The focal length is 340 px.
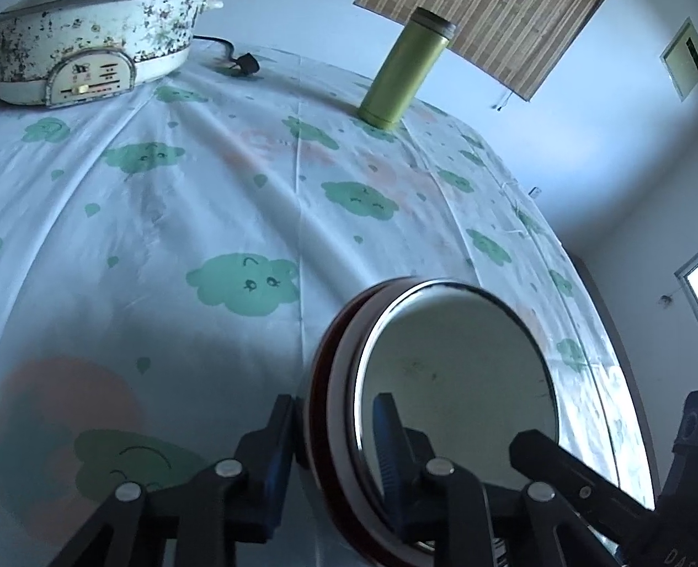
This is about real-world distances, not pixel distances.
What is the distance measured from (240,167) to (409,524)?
259mm

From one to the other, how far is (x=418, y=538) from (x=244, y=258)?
6.85 inches

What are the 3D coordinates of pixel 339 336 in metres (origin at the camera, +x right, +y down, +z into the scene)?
(-0.003, 0.017, 0.110)

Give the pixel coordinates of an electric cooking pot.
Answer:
[91,47]

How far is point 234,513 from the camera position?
5.8 centimetres

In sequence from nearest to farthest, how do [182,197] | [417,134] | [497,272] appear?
[182,197], [497,272], [417,134]

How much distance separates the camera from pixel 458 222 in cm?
34.8

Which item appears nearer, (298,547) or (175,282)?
(298,547)

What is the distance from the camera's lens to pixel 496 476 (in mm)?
130

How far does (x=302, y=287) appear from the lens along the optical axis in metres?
0.202

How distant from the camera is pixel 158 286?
6.30 inches

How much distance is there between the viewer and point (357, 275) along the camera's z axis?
0.226 meters

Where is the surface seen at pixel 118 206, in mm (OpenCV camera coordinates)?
(-149, -55, 179)

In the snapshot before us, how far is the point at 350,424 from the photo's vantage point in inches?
3.52

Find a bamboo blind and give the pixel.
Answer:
(499, 3)

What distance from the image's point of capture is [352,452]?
0.086 m

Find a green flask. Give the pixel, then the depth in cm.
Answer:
(403, 78), 37.8 cm

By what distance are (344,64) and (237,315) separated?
5.770 ft

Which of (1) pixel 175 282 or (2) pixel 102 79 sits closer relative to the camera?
(1) pixel 175 282

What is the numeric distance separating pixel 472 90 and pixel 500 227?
1.684 m
